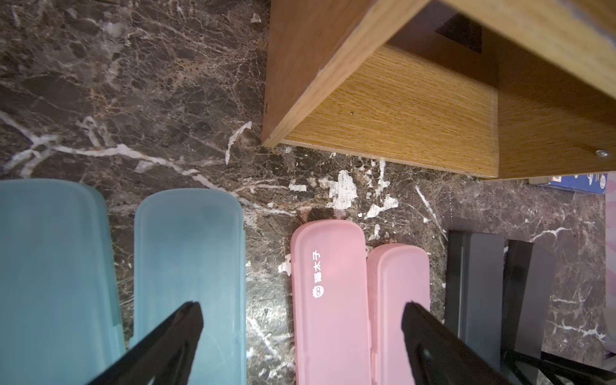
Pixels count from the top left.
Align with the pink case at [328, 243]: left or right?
right

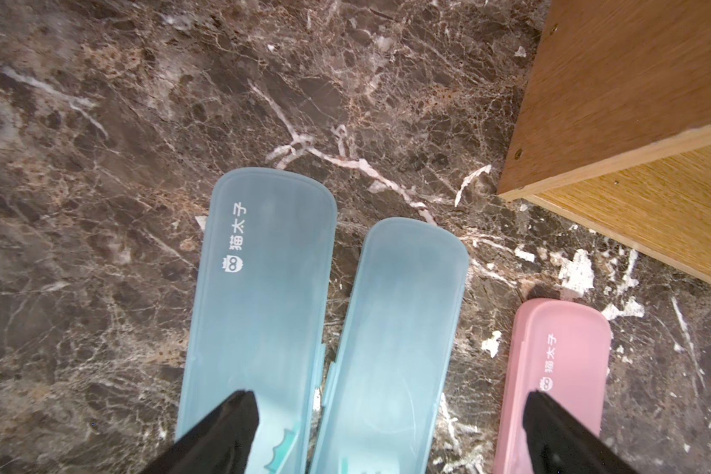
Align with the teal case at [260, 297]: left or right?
left

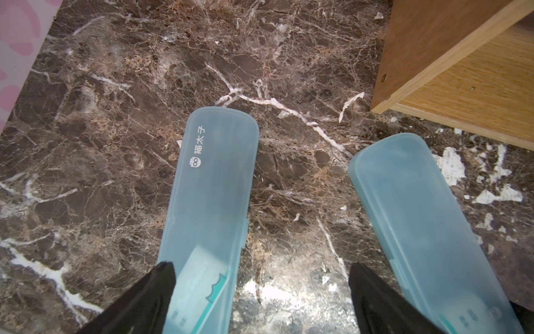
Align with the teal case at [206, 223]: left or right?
left

